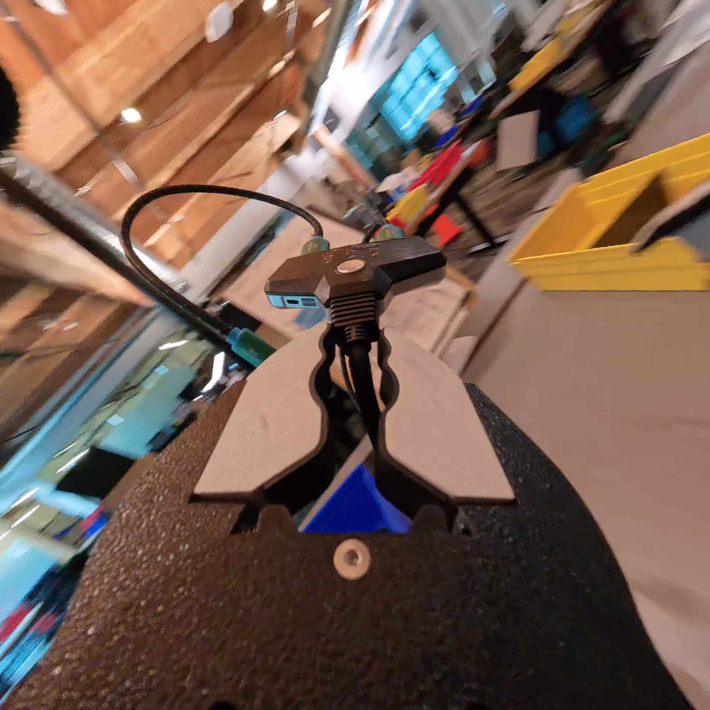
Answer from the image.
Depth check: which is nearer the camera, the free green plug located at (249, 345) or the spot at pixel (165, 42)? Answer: The closer one is the free green plug located at (249, 345).
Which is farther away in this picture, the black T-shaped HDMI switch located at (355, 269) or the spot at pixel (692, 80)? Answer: It would be the spot at pixel (692, 80).
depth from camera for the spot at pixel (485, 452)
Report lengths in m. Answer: About 0.071 m.
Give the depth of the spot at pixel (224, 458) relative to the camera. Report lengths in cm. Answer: The spot at pixel (224, 458) sits about 7.0 cm away.
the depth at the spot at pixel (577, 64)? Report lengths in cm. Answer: About 432.0 cm.
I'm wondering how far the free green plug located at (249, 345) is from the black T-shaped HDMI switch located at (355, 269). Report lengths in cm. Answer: That's roughly 6.8 cm.
